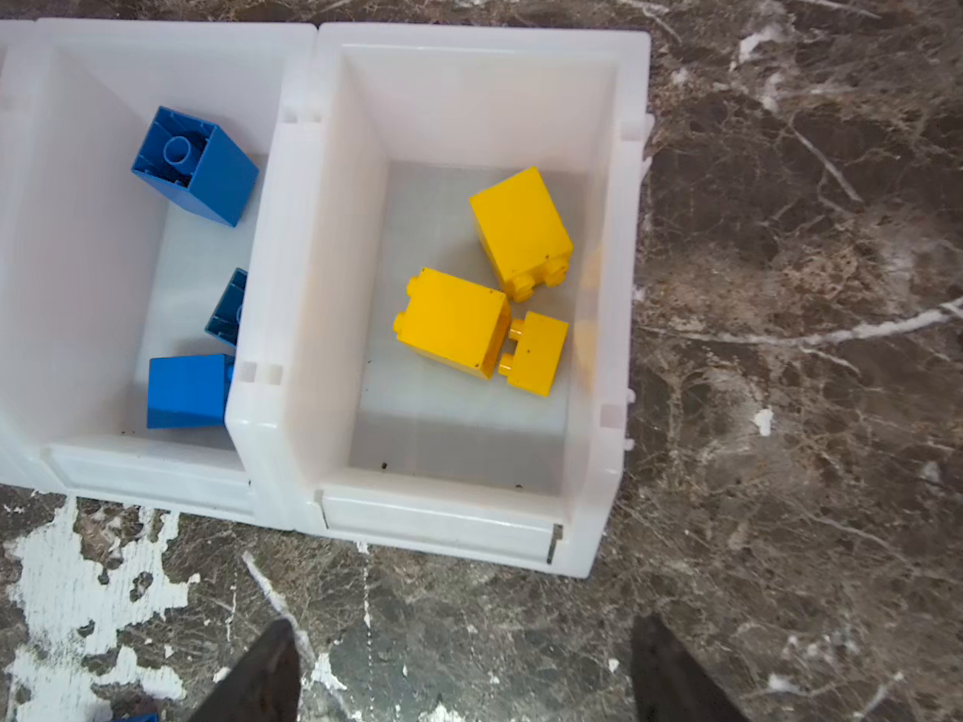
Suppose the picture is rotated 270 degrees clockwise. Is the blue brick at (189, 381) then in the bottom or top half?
Bottom.

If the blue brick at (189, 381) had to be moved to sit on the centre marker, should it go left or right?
Right.

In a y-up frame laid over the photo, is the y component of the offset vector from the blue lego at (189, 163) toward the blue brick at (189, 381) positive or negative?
Negative.

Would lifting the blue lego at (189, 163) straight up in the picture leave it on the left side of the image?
Yes.

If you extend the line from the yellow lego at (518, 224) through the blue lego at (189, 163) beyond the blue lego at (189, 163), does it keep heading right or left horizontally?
Left.

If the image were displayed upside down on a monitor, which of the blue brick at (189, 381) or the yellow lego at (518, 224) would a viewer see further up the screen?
The blue brick.

